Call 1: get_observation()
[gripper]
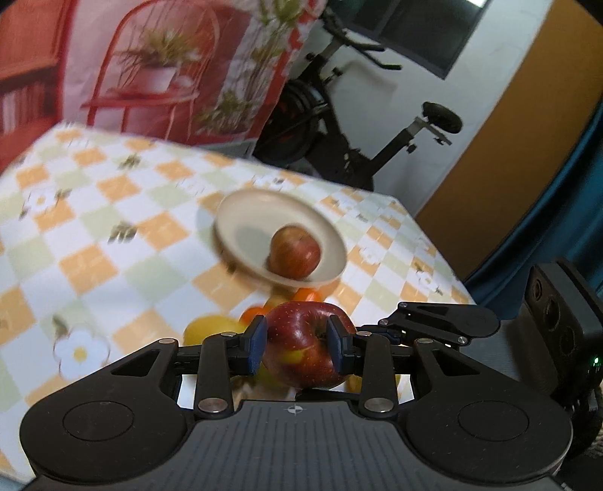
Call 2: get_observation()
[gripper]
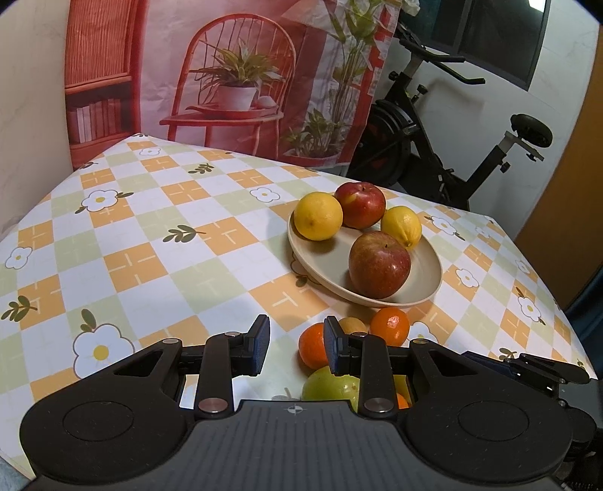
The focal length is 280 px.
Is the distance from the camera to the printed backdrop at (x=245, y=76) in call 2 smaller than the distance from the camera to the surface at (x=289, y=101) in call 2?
Yes.
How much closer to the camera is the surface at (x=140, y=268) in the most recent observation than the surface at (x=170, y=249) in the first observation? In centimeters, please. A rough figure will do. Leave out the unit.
6
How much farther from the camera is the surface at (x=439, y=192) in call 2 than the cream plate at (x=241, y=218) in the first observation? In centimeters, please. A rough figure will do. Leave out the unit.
75
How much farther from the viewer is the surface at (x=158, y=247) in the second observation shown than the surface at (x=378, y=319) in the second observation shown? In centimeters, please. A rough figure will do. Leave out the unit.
4
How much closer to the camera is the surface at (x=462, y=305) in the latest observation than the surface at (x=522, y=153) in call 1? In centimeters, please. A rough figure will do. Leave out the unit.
36
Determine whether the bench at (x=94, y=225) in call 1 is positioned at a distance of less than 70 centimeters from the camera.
Yes.
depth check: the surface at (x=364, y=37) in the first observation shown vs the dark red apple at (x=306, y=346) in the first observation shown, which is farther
surface at (x=364, y=37) in the first observation shown
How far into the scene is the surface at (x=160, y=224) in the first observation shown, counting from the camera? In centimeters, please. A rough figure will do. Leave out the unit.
33
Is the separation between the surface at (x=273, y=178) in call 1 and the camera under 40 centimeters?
No.
